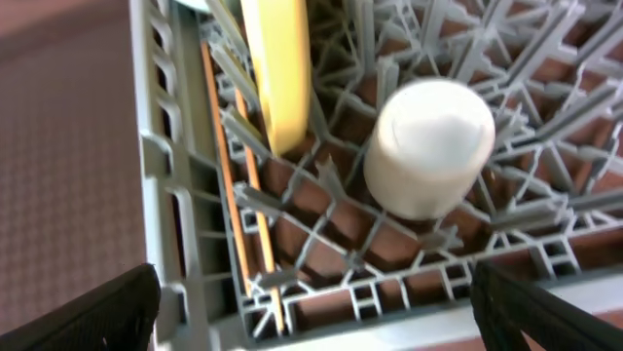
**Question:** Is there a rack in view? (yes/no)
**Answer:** Yes.

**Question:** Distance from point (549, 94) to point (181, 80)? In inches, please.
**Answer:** 11.7 in.

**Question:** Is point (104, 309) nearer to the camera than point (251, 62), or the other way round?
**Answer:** Point (104, 309).

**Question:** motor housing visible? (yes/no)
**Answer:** No.

